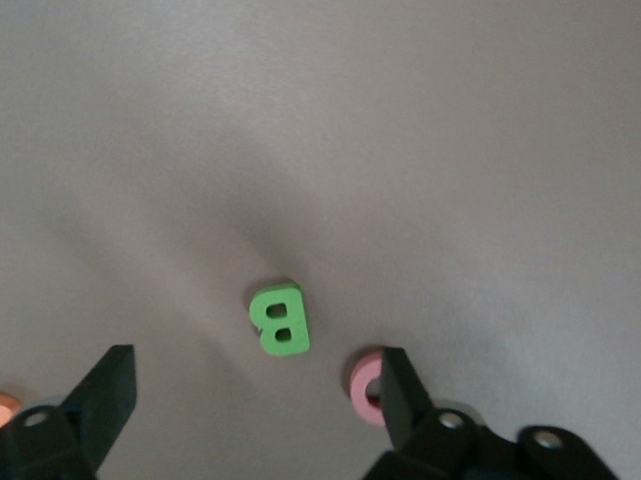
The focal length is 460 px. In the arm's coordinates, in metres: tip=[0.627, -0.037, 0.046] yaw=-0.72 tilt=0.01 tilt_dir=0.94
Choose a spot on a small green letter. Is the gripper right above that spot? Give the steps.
Small green letter: pixel (275, 310)
Where the gripper would land: (264, 331)
Offset right in the picture ≈ 0.005 m
Offset up in the picture ≈ 0.008 m
Picture right, in the arm's axes = (cos(yaw), sin(yaw)) = (cos(-0.72), sin(-0.72)) = (0.752, -0.659)
Picture up, in the arm's axes = (-sin(yaw), cos(yaw)) = (0.659, 0.752)
Move = offset right × picture right + offset up × picture up = 0.005 × (0.752, -0.659) + 0.008 × (0.659, 0.752) = (0.009, 0.003) m
Target = tip + move = (0.627, -0.037) + (0.009, 0.003) = (0.636, -0.034) m
Length of the move = √(0.009² + 0.003²) = 0.009 m
Lined up (within 0.02 m)? 0.009 < 0.02, so yes
